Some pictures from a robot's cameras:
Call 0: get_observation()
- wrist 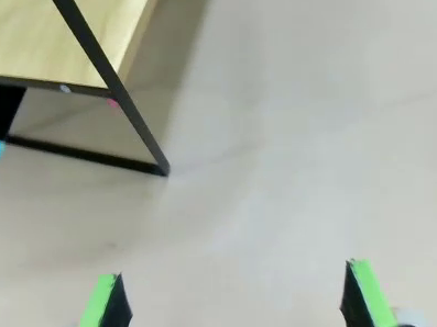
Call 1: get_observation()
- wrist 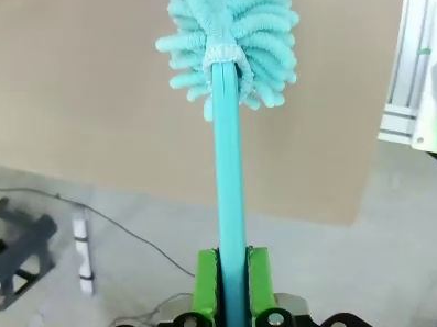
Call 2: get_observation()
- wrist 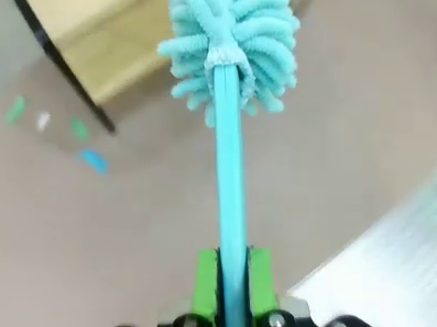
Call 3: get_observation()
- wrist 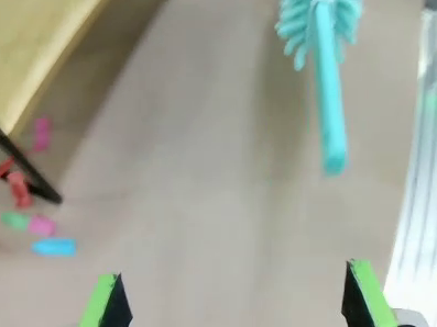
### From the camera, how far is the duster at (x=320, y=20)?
273 mm.

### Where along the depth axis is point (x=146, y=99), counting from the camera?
515 mm.

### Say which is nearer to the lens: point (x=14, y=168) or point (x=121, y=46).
Point (x=14, y=168).

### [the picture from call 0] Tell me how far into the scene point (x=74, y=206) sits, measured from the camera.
384 mm.

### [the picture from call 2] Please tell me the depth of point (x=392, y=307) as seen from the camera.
790 mm.

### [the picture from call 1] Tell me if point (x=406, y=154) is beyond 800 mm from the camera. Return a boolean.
True

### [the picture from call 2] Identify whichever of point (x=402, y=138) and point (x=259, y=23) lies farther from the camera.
Point (x=402, y=138).

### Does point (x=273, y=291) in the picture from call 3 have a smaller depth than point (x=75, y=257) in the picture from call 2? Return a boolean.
True

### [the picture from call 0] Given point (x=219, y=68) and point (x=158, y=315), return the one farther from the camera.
Point (x=219, y=68).

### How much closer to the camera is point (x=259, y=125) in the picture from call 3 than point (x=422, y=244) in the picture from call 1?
955 mm.

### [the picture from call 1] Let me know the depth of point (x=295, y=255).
1580 mm.

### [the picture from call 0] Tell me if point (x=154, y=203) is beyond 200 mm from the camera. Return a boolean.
True

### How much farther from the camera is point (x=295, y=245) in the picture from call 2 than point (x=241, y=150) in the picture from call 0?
265 mm.

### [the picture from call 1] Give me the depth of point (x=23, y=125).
533 mm.

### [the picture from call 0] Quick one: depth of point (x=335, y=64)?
411 mm.

